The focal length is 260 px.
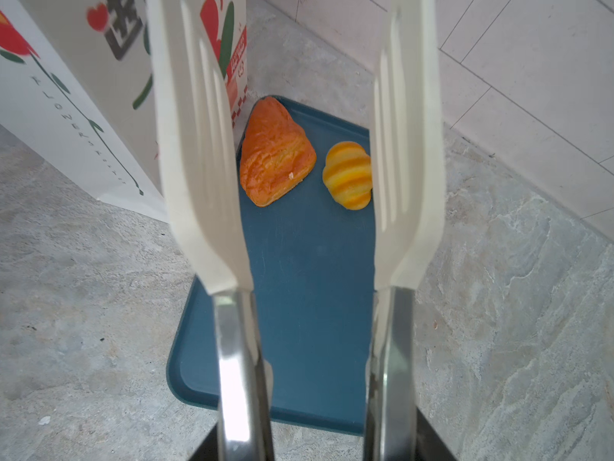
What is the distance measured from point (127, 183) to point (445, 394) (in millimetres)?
428

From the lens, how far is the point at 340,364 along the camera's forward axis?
303 millimetres

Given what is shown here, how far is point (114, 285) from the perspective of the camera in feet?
0.95

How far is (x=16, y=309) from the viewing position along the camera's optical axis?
26.8cm

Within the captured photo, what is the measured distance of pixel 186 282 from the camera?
0.998ft

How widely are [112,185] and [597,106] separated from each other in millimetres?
622

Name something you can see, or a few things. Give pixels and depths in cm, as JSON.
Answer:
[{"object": "smaller roll", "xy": [348, 176], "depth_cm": 33.1}, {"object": "loaf", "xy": [276, 154], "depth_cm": 32.6}]

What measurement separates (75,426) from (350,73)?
1.807 feet

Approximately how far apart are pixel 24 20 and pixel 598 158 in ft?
2.12

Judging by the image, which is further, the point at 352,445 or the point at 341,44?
the point at 341,44

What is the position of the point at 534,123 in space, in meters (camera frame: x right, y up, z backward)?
(0.368, 0.159, -0.416)

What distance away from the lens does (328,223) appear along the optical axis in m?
0.35

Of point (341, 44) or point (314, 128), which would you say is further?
point (341, 44)

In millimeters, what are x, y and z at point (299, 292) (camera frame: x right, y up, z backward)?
(-10, -74, -317)

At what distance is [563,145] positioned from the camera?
417mm

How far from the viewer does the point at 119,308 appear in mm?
284

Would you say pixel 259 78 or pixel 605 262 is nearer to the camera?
pixel 259 78

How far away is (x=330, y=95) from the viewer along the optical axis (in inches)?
16.72
